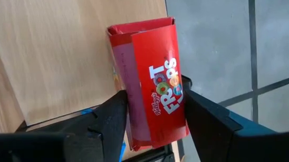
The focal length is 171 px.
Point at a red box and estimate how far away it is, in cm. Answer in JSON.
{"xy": [154, 88], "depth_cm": 9.0}
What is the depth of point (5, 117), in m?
0.32
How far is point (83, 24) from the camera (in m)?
0.20
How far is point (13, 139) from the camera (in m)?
0.04
